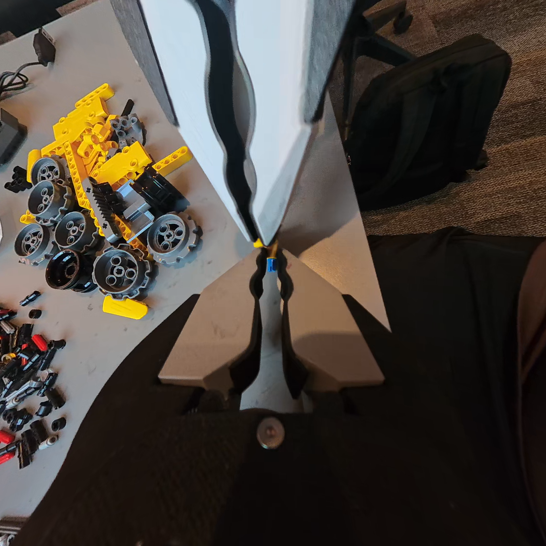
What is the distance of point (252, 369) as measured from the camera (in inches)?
3.01

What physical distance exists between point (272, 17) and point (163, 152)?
16.4cm

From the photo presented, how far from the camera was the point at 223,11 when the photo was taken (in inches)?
3.24

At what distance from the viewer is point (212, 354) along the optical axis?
0.233 ft

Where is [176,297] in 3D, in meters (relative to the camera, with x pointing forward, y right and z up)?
(0.164, -0.069, -0.018)

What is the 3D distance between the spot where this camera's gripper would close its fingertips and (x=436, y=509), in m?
0.129

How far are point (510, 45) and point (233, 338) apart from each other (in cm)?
148.2

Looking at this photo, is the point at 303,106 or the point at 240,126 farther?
the point at 240,126

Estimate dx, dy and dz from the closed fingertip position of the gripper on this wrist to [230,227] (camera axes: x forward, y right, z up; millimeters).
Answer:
(15, -31, 18)

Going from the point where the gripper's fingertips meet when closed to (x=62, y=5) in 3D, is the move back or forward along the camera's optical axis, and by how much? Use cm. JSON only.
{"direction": "forward", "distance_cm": 15.4}

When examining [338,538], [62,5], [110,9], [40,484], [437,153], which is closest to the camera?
[338,538]

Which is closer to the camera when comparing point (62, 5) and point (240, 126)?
point (240, 126)

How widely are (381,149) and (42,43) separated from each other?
1.956ft

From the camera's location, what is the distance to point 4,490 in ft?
0.518

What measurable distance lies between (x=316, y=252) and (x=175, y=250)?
96 mm

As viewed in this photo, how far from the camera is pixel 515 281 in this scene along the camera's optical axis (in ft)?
0.661

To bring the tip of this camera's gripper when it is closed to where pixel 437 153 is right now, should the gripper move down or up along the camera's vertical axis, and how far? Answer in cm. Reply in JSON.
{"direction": "up", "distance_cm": 28.0}

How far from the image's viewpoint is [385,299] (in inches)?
8.83

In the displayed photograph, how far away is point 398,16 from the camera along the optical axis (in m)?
0.922

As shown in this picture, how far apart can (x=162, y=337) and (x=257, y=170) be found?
2.93 inches

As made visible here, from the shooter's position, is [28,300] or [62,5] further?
[62,5]

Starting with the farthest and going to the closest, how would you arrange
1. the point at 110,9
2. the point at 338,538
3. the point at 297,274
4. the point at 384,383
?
the point at 110,9
the point at 297,274
the point at 384,383
the point at 338,538

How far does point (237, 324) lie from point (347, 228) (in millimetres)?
103

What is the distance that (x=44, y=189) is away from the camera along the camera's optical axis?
189mm

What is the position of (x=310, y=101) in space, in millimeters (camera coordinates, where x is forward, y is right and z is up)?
(76, 12, 57)

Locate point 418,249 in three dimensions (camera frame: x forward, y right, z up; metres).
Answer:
(0.232, 0.147, 0.024)

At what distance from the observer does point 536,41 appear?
84.2 cm
